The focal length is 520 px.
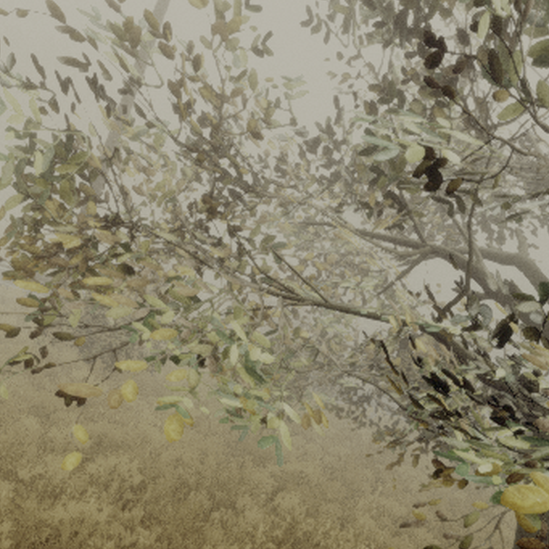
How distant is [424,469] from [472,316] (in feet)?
39.1

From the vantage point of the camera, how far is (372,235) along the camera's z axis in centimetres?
665

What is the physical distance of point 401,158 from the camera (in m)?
4.51

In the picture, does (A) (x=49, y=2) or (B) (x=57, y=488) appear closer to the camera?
(A) (x=49, y=2)

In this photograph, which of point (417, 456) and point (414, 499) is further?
point (414, 499)

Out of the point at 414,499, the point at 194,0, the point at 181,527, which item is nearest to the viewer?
the point at 194,0

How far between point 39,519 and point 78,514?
1.06 feet

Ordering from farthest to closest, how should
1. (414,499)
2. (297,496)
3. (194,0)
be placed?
(414,499) > (297,496) > (194,0)

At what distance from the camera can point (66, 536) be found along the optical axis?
5.07 metres

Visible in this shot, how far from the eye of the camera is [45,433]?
776 cm

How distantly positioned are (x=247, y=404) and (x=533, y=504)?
1.93 metres

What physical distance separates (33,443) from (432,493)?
30.9ft

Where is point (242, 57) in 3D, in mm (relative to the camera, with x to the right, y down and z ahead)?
(-247, -2002, 5254)

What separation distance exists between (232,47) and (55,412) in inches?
253

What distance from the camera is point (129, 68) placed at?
4.98m

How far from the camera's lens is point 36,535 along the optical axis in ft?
16.1

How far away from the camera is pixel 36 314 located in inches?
188

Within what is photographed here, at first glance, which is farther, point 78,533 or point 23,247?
point 78,533

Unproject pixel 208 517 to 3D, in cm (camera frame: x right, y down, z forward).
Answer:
(-91, 349, 718)
